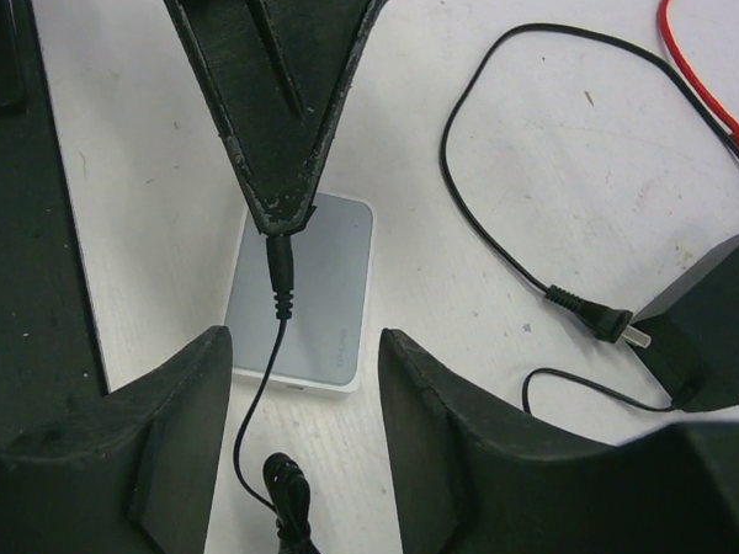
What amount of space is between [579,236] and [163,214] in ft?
0.816

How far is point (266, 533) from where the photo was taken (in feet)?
0.780

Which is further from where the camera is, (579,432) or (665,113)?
(665,113)

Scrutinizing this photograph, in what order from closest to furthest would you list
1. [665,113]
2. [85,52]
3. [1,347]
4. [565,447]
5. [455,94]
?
[565,447]
[1,347]
[85,52]
[455,94]
[665,113]

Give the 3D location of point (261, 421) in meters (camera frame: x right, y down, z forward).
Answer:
(-0.052, 0.070, 0.254)

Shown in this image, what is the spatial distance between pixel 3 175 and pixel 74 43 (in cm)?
9.6

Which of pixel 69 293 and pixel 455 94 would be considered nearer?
pixel 69 293

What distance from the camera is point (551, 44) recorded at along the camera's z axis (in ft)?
1.314

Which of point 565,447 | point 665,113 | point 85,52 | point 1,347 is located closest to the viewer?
point 565,447

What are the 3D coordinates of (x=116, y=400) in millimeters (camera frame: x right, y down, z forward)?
(-44, 21, 88)

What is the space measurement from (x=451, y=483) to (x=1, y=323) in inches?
9.70

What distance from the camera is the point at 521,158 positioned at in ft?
1.163

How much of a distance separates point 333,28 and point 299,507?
0.164m

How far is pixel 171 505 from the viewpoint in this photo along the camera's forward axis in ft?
0.261

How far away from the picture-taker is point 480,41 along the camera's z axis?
0.384 meters

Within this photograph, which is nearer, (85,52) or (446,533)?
(446,533)

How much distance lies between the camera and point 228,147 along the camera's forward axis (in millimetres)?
151

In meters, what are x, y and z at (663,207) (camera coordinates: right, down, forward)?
(0.192, -0.046, 0.371)

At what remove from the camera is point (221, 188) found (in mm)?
291

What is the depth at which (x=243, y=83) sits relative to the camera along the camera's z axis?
149 millimetres

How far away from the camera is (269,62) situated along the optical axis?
15.0 cm

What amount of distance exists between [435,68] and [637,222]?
0.541 feet

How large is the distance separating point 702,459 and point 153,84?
0.331 m
